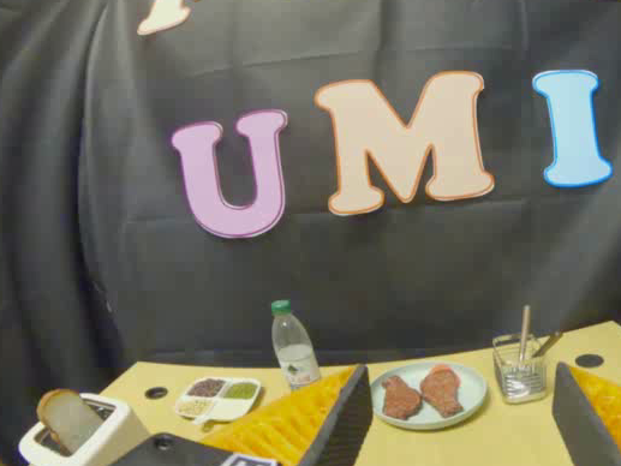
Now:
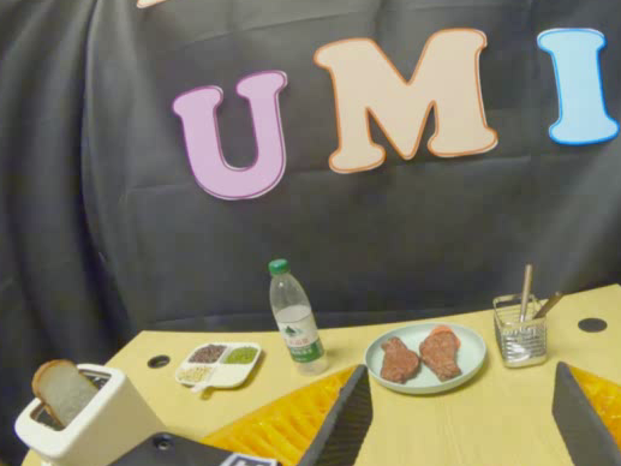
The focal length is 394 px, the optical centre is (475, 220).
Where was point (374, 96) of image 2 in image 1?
[373, 139]
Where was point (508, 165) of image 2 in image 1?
[505, 207]
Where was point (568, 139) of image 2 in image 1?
[563, 182]
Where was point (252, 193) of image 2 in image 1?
[251, 232]
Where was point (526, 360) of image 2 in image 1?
[526, 396]
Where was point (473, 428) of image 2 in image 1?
[478, 463]
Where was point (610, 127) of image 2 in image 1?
[604, 169]
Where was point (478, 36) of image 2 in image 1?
[476, 79]
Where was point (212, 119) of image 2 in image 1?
[211, 156]
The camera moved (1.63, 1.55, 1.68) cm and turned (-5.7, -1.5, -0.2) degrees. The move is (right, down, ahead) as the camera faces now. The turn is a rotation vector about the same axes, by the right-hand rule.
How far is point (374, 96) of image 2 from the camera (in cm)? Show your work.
Same point in image 1: (373, 139)
Lens distortion: too large to triangulate
Depth ~ 76.0 cm
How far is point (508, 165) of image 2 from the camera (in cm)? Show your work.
Same point in image 1: (505, 207)
Lens distortion: too large to triangulate
Depth ~ 83.8 cm
